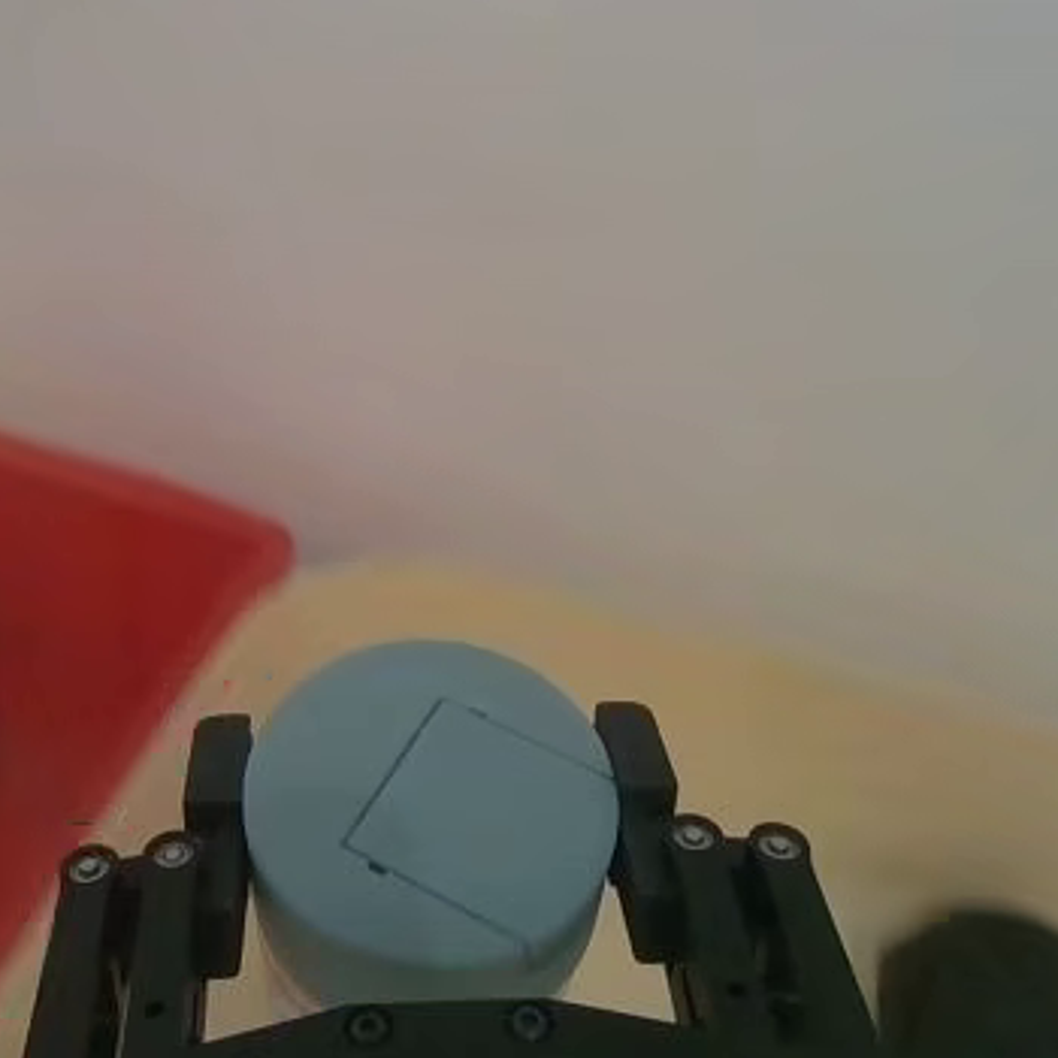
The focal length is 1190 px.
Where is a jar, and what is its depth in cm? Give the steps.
Pixel: (433, 817)
Endpoints: (246, 829), (618, 811)
Apparent span = √((618 - 246)² + (829 - 811)²) = 372 px
Physical span ≈ 4.7 cm
Distance = focal length × physical span / apparent span = 1190 × 4.7 / 372 = 15.0 cm
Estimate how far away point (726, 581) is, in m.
0.437
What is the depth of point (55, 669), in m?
0.466
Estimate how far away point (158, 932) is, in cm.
13.9
